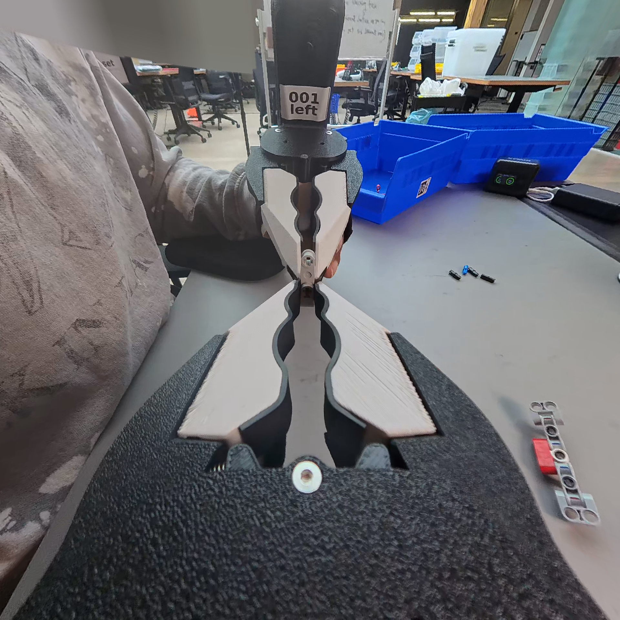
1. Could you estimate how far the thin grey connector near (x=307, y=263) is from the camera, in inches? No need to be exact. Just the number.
6
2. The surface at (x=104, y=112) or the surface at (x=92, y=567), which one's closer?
surface at (x=92, y=567)
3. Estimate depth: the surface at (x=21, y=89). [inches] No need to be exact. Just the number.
7
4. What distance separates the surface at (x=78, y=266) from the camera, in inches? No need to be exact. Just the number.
8
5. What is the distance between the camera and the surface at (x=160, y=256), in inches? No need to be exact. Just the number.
12
